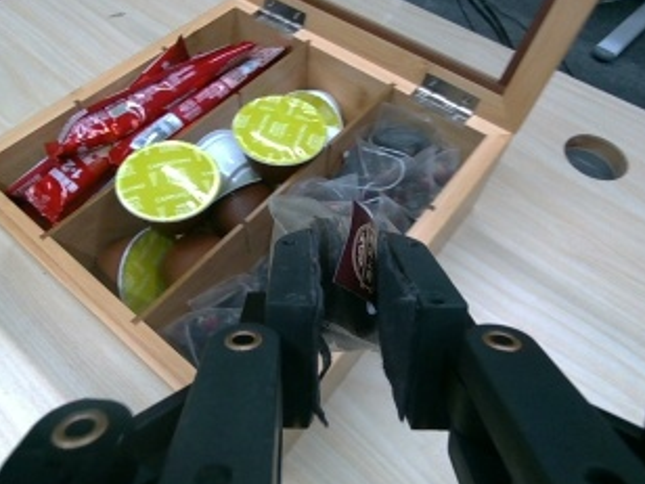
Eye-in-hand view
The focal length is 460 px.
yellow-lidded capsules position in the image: (168, 181)
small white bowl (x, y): can't see any small white bowl
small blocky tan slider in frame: no
